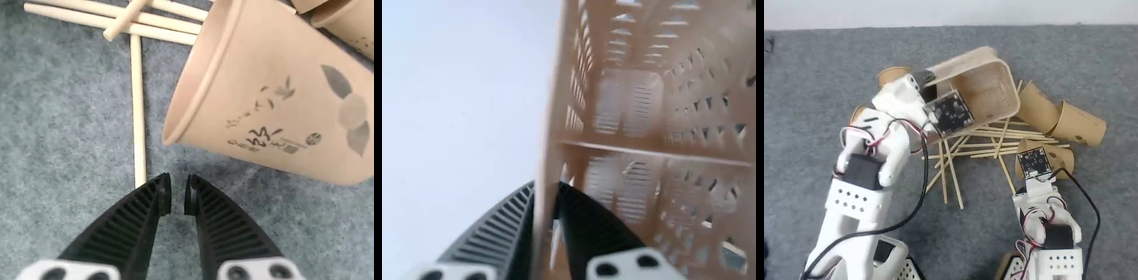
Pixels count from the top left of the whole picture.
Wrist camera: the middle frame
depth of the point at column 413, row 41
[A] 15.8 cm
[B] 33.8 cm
B
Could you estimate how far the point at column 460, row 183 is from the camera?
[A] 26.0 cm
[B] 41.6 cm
B
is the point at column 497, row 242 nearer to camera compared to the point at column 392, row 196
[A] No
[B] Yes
B
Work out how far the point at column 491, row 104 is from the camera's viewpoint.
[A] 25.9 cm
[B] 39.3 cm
B
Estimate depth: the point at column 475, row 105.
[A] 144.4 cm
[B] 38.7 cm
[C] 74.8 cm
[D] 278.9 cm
B
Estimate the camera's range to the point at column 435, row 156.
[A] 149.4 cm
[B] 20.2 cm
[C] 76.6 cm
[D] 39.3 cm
D
